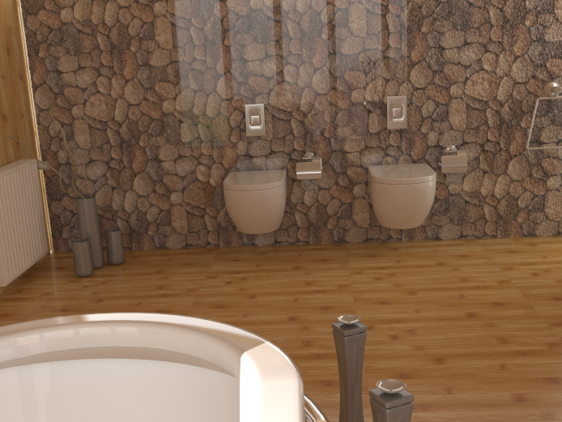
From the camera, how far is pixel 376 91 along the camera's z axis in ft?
14.8

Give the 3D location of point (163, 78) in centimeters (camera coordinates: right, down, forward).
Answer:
(-75, -84, 454)

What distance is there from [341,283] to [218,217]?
1.13 meters

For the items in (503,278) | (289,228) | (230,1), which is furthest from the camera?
(289,228)

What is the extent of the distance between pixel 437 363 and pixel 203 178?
2.25 metres

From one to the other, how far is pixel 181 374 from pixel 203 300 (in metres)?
2.24

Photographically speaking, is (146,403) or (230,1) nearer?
(146,403)

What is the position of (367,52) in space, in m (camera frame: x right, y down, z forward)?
(0.52, -0.96, 4.46)

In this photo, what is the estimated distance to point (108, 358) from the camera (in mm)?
1519

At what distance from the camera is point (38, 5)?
4475 millimetres

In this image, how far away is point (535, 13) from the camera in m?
4.37

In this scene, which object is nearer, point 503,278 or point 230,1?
point 503,278

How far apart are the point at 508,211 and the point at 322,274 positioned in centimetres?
136

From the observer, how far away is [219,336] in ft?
4.83

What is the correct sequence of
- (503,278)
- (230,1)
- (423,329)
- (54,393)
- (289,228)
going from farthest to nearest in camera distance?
(289,228) → (230,1) → (503,278) → (423,329) → (54,393)

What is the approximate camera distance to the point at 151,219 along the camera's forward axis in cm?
475

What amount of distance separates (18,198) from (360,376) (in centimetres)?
264

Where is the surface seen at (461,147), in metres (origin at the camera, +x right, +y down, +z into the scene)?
(1.12, -0.39, 4.56)

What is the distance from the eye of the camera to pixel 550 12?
172 inches

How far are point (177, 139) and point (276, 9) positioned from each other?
39.9 inches

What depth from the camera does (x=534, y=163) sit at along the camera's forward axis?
4.56 metres

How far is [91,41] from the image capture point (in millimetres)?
4510

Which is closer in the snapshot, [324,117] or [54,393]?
[54,393]
